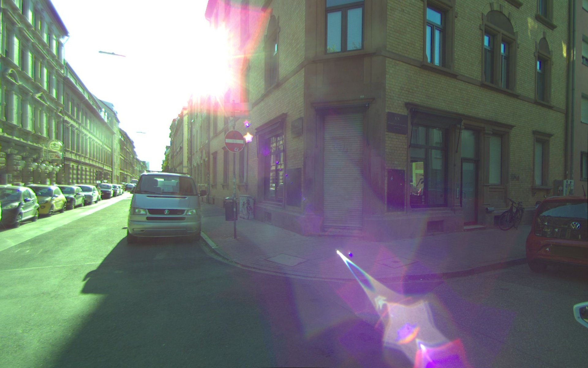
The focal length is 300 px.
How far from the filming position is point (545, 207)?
543 centimetres

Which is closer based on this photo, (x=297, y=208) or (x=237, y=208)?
(x=297, y=208)

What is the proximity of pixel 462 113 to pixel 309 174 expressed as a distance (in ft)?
18.1

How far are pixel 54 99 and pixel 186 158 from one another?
1467 cm

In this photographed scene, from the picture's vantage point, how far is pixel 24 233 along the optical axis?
8.35m

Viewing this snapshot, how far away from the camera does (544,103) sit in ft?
42.3

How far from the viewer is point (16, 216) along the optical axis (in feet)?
37.2

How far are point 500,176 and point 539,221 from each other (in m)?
6.63

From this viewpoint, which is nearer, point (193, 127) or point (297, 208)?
point (297, 208)

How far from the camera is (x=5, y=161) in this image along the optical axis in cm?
1870

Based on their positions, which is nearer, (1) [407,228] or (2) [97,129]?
(1) [407,228]

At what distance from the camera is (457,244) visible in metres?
7.22

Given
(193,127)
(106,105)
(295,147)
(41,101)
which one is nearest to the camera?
(295,147)

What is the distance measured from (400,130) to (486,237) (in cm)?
367

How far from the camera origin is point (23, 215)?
13270 millimetres

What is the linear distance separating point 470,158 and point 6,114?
25.5 m

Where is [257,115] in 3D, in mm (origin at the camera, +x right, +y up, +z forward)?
(-1580, 2766, 12352)

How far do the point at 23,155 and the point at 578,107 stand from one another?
33642 millimetres

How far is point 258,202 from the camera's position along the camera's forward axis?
11.9 metres

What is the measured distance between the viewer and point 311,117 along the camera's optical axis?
8.35m

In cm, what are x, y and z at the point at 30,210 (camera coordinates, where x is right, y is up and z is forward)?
(-1151, -103, 1307)

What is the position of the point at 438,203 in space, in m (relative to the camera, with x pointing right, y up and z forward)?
(4.44, -0.51, 9.40)

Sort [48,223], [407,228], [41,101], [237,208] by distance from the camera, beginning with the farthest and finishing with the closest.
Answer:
[41,101], [237,208], [48,223], [407,228]
